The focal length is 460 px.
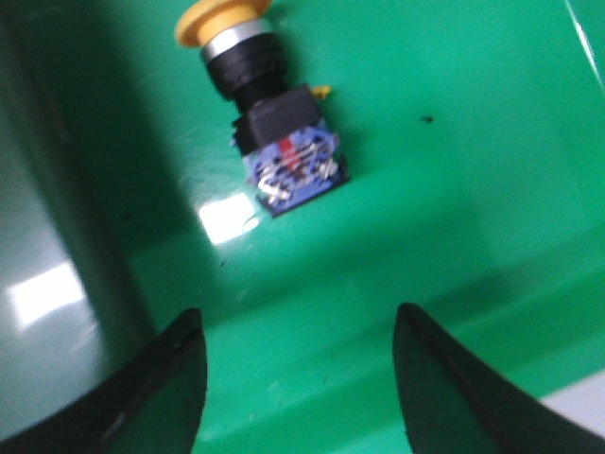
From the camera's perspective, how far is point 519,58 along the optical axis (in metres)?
0.202

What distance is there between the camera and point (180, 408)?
0.090 metres

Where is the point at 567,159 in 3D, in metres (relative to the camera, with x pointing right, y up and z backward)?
(0.116, 0.024, -0.203)

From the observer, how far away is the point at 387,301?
203mm

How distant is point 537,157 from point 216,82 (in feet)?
0.456

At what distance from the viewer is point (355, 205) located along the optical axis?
0.661ft

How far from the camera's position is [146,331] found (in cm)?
14.4

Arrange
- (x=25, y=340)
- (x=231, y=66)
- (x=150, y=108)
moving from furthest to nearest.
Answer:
(x=150, y=108) → (x=231, y=66) → (x=25, y=340)

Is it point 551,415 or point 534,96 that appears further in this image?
point 534,96

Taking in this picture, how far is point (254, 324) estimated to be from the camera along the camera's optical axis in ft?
0.664

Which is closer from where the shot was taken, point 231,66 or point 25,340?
point 25,340

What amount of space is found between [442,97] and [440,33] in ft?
0.090

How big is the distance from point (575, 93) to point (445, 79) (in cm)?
5.6

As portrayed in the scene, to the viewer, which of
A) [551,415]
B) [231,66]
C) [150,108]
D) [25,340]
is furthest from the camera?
[150,108]

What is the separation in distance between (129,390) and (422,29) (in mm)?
183

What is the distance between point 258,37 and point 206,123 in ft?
0.152

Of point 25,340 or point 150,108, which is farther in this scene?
point 150,108

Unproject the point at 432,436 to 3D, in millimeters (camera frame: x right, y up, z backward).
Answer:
(25, -41, -88)

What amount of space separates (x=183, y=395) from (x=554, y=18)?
0.687 ft

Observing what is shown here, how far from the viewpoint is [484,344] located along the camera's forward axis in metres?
0.190

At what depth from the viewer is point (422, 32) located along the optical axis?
201mm

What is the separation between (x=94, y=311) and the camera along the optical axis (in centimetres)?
13.5

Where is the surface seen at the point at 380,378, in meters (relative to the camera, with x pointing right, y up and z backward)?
(0.034, -0.068, -0.196)
